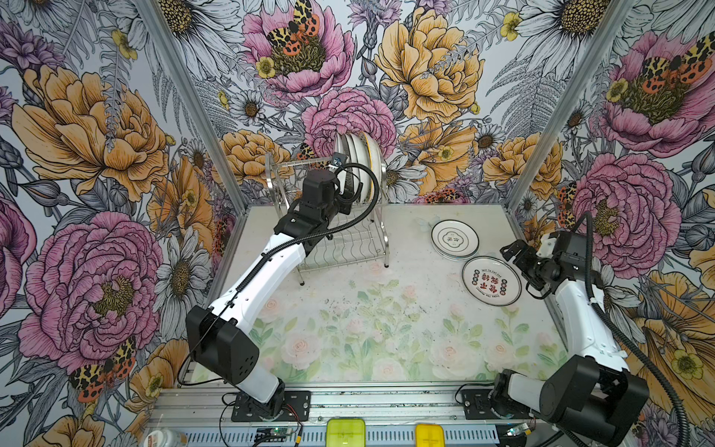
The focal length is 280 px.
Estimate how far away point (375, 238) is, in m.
1.063
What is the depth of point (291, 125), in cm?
99.5
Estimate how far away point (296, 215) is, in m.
0.571
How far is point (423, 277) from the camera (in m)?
1.012
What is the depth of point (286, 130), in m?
1.009
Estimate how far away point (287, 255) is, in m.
0.511
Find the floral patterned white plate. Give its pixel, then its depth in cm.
(486, 278), 100.8 cm
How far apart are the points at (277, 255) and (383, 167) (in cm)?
41.4
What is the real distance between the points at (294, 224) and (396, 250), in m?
0.596
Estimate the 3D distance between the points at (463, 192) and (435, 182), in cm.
14.7
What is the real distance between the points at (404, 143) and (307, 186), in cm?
60.5
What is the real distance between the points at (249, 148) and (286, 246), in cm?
70.7
